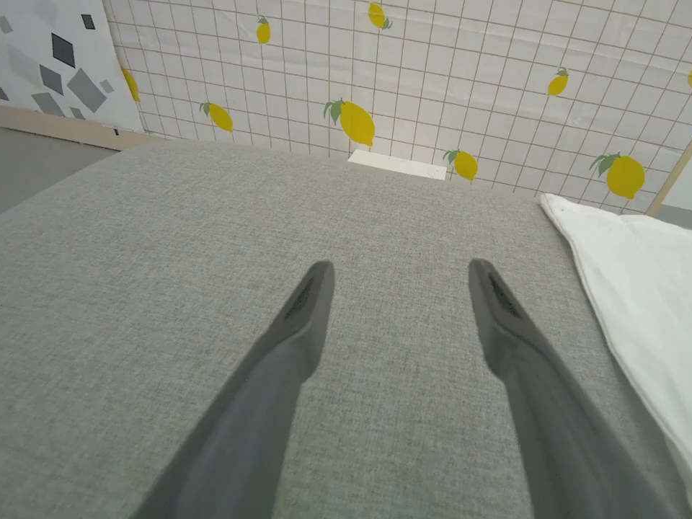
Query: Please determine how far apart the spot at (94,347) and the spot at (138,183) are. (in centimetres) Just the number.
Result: 15.7
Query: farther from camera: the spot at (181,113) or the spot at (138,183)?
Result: spot at (181,113)
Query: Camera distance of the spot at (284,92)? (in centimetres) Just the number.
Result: 80.9
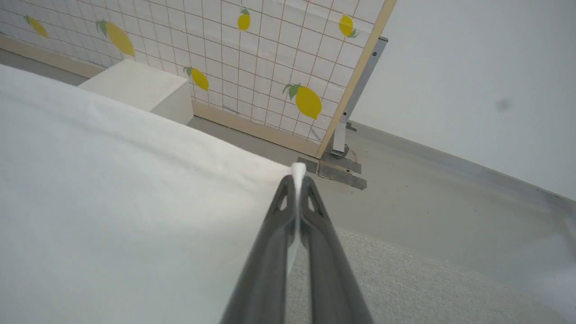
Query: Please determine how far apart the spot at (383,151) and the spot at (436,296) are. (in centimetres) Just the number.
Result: 75.1
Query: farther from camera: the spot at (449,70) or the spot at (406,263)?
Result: spot at (449,70)
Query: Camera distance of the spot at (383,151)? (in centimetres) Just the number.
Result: 88.9
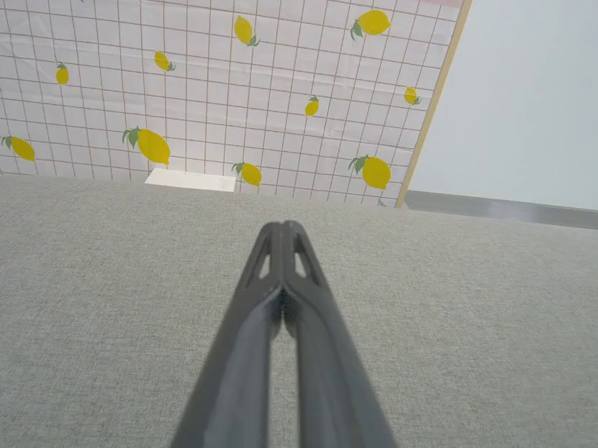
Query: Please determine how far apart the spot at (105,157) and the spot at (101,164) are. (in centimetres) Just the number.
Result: 2.7
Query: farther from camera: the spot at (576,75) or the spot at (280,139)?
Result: spot at (576,75)
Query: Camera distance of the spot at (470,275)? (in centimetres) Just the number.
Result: 35.4
